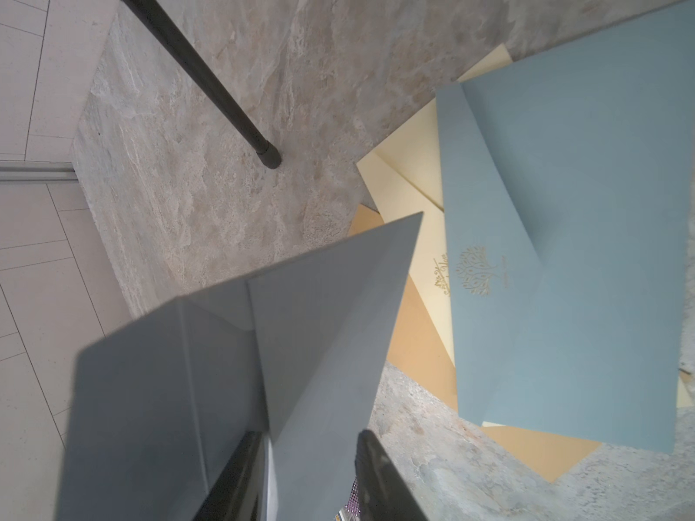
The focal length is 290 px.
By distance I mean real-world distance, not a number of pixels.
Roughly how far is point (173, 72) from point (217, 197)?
0.150 meters

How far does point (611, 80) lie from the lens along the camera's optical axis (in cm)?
17.8

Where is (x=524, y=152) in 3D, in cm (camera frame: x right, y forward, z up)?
(10.6, 20.1, 6.1)

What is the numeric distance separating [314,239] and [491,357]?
0.578 feet

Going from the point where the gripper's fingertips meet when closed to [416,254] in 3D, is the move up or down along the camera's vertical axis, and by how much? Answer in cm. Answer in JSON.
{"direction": "up", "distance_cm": 5.9}

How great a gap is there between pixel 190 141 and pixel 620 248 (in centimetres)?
41.4

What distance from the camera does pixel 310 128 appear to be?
10.59 inches

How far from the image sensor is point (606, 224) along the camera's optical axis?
191mm

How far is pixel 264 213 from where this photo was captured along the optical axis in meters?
0.320

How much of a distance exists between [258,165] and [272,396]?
0.267 meters

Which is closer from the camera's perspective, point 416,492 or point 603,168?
point 603,168

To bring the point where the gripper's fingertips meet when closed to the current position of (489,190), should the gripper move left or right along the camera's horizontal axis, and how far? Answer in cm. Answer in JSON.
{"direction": "right", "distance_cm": 10.5}

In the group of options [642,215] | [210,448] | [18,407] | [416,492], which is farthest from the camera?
[18,407]

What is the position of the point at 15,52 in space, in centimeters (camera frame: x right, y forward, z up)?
(-44.7, 34.7, 26.4)

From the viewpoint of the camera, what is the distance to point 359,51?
0.235 metres

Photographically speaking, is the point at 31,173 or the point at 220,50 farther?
the point at 31,173

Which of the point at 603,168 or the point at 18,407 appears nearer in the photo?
the point at 603,168

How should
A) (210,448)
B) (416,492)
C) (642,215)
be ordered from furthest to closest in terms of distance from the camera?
(416,492)
(642,215)
(210,448)

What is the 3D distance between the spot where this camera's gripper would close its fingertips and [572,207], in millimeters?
196

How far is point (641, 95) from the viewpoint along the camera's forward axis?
0.574 feet

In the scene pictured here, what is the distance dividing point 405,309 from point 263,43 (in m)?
0.264

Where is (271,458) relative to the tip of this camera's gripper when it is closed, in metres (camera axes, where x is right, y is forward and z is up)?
(-0.014, 0.006, -0.010)

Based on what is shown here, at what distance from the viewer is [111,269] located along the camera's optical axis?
59.8 cm

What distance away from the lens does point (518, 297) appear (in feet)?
0.717

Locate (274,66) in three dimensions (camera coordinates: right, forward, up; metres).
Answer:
(-0.070, 0.274, 0.168)

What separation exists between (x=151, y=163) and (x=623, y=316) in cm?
53.0

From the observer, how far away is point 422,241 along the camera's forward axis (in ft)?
0.793
